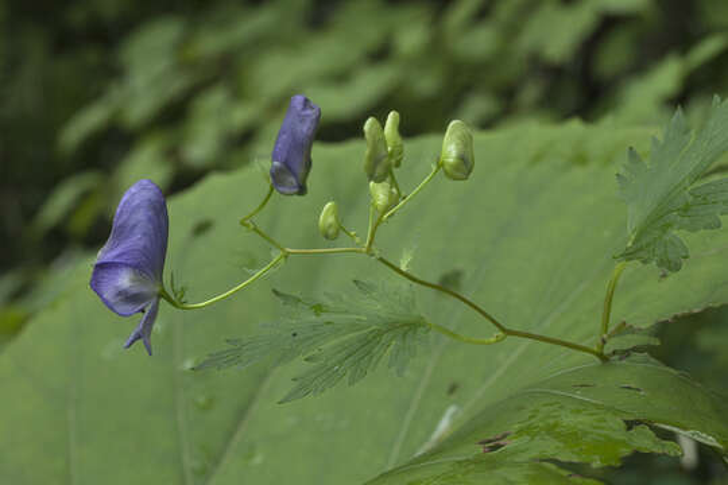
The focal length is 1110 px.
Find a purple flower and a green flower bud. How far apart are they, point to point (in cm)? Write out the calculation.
Purple flower: pixel (135, 259), depth: about 21.0 cm
Green flower bud: pixel (375, 151), depth: about 21.4 cm
Gap across the image: about 5.0 cm
Depth gap = 21.4 - 21.0 = 0.4 cm
Distance = sqrt(gap across the image^2 + depth gap^2) = sqrt(5.0^2 + 0.4^2) = 5.0 cm
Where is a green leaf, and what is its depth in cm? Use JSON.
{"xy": [335, 337], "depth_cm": 21.0}
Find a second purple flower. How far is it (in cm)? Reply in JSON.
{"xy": [294, 147], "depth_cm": 21.7}
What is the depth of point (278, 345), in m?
0.209
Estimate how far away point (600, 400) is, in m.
0.213
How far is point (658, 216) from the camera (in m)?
0.212
